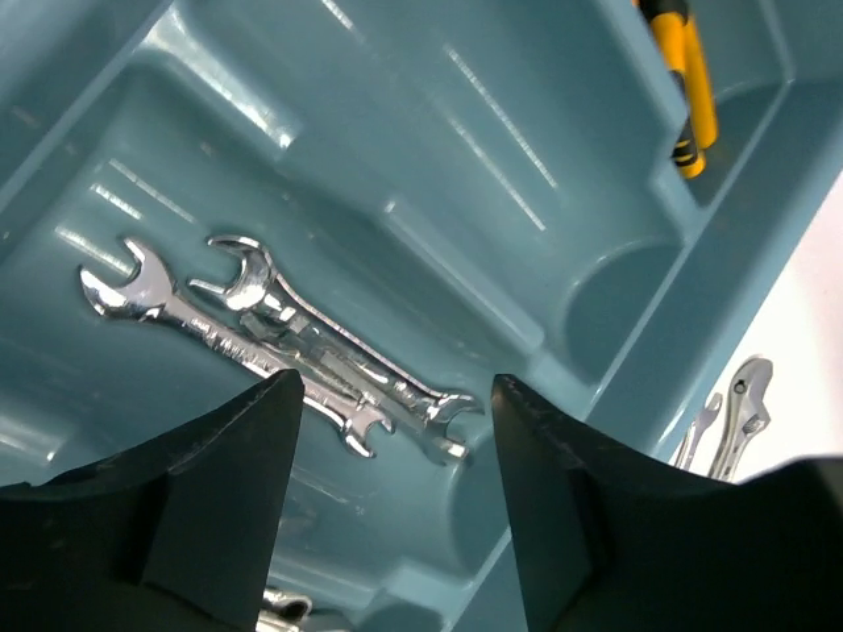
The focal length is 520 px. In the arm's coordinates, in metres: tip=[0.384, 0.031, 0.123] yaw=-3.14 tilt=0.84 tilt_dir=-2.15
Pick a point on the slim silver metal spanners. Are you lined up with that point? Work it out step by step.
Slim silver metal spanners: at (304, 345)
Spot straight below the gripper: (295, 325)
Error right in the image: about 0.005 m
Error up in the image: about -0.010 m
Image right, in the arm's axes = (cos(yaw), sin(yaw)) = (cos(-3.14), sin(-3.14)) = (-1.000, -0.002)
Image up, in the arm's axes = (-sin(yaw), cos(yaw)) = (0.002, -1.000)
Move = error right * image right + error up * image up = 0.005 * (-1.000, -0.002) + (-0.010) * (0.002, -1.000) = (-0.005, 0.010) m
Target = tip + move = (0.384, 0.031) + (-0.005, 0.010) = (0.379, 0.041) m
Length of the move = sqrt((-0.005)^2 + 0.010^2) = 0.011 m
Lined up (within 0.02 m)? 0.011 < 0.02, so yes
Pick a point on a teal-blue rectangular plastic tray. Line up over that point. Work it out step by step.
Teal-blue rectangular plastic tray: at (435, 146)
Spot straight below the gripper: (295, 325)
Error right in the image: about 0.069 m
Error up in the image: about 0.078 m
Image right, in the arm's axes = (cos(yaw), sin(yaw)) = (cos(-3.14), sin(-3.14)) = (-1.000, -0.002)
Image up, in the arm's axes = (-sin(yaw), cos(yaw)) = (0.002, -1.000)
Move = error right * image right + error up * image up = 0.069 * (-1.000, -0.002) + 0.078 * (0.002, -1.000) = (-0.069, -0.078) m
Target = tip + move = (0.384, 0.031) + (-0.069, -0.078) = (0.315, -0.047) m
Length of the move = sqrt((-0.069)^2 + (-0.078)^2) = 0.104 m
Lined up already (within 0.02 m)? 0.104 >= 0.02, so no
